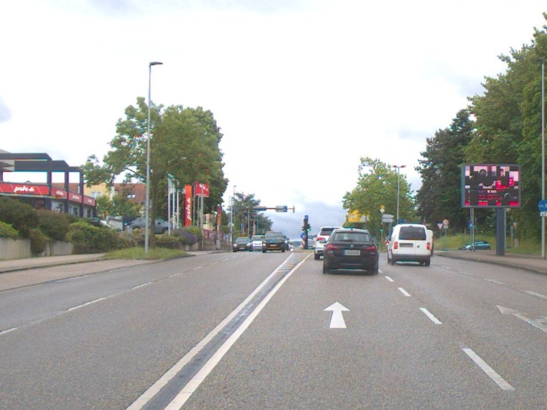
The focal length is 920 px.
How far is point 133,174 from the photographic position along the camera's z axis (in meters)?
57.6

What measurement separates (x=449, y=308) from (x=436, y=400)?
9.45 m

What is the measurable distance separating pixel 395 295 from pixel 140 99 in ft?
120

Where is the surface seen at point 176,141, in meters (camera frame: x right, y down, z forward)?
(-5.52, -3.49, 53.41)

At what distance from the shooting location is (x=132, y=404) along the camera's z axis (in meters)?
8.05

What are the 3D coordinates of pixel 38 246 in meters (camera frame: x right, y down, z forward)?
(-12.74, 2.19, 51.42)

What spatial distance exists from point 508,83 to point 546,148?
13.6 m

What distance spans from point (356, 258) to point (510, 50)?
154 ft

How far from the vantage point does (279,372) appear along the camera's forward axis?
386 inches

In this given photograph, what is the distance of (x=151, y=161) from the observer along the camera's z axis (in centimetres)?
5094

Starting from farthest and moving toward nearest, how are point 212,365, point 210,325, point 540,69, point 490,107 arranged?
point 490,107 > point 540,69 > point 210,325 > point 212,365

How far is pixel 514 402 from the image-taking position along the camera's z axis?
26.7 ft

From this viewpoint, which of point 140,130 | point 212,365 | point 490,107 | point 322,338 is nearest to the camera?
point 212,365

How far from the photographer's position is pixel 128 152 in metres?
54.4

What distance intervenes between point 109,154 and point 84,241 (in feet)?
27.3

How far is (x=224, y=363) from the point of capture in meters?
10.3

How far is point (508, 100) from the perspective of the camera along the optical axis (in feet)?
224

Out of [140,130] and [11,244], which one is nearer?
[11,244]

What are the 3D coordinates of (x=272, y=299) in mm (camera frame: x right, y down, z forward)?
(-17, 1875, 19091)

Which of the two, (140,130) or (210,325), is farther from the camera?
(140,130)

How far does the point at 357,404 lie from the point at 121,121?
153 ft

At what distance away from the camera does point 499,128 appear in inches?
2645
